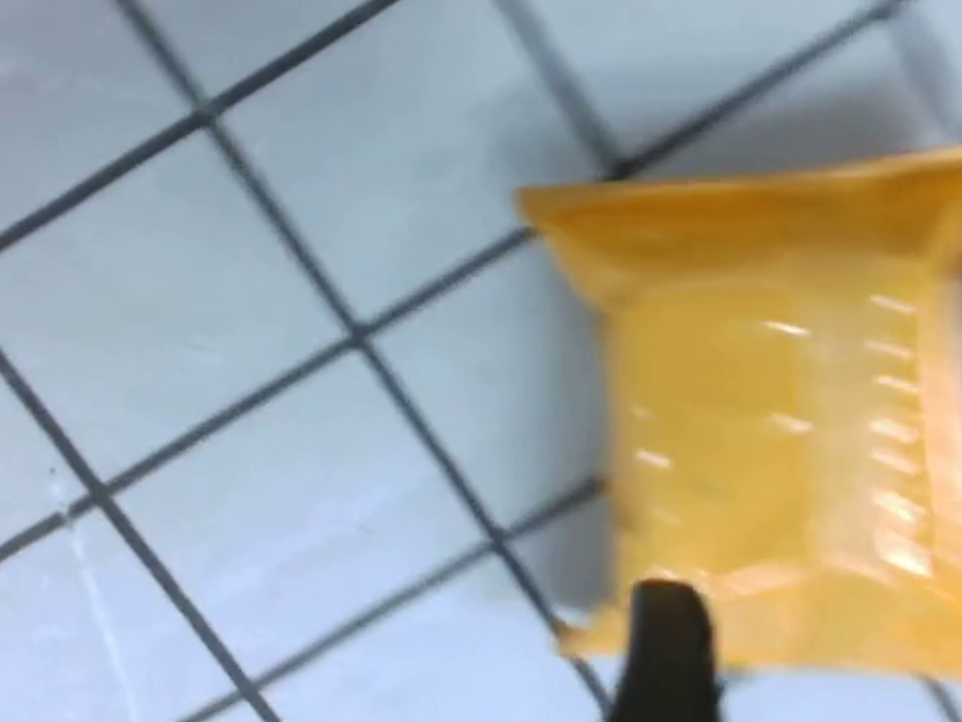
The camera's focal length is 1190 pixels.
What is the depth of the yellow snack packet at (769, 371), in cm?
17.5
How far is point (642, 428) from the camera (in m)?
0.17
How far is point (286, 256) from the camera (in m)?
0.19
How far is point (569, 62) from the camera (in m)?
0.18
